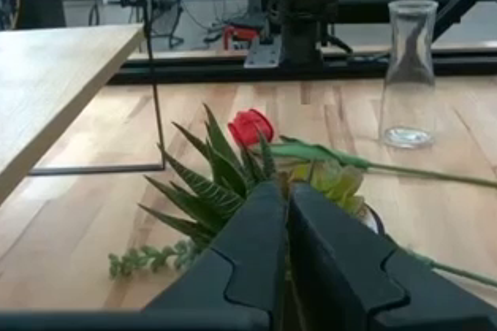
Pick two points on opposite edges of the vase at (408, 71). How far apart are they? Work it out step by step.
True span ≈ 15.6 cm
Endpoints: (406, 148), (410, 0)
Apparent span = sqrt((410 - 406)^2 + (148 - 0)^2) = 148 px
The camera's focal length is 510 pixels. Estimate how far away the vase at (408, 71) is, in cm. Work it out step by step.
Depth = focal length * true span / apparent span = 510 * 15.6 / 148 = 53.8 cm
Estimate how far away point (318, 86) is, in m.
0.750
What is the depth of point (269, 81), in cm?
78.3
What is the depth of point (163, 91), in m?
0.778
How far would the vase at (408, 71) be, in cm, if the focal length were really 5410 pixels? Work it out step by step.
Depth = focal length * true span / apparent span = 5410 * 15.6 / 148 = 570.2 cm
